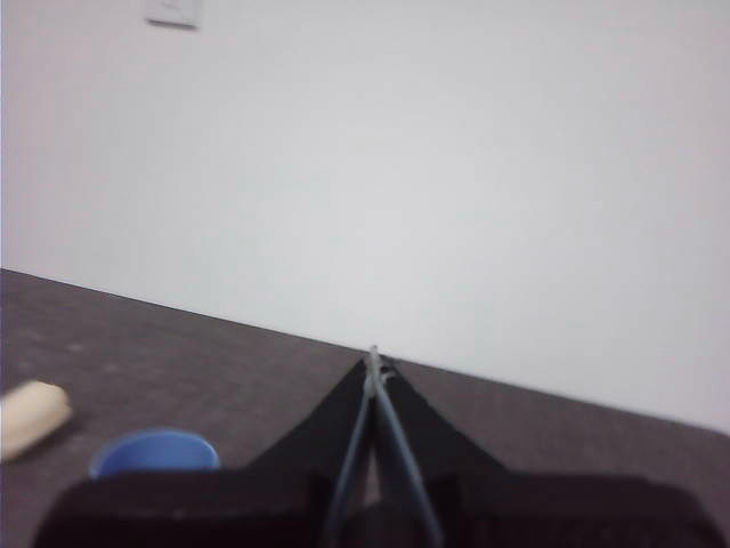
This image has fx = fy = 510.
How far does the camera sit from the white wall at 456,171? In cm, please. 74.2
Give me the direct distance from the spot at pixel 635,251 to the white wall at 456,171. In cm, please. 27.4
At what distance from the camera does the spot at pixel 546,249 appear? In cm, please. 74.5
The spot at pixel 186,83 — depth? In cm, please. 78.0
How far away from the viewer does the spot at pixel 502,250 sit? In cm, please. 75.7
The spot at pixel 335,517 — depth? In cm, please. 8.0
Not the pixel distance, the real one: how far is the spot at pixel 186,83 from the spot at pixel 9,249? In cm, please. 46.0
